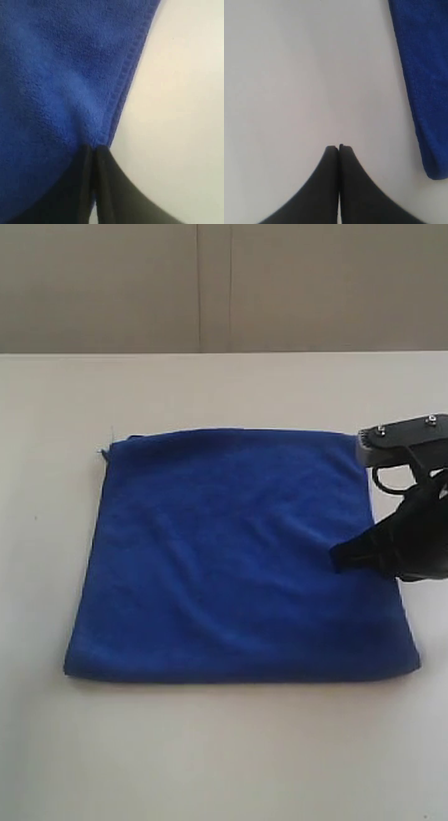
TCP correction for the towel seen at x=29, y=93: Left 3.8 centimetres, up 2.8 centimetres.
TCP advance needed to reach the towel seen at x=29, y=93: 3.4 centimetres.
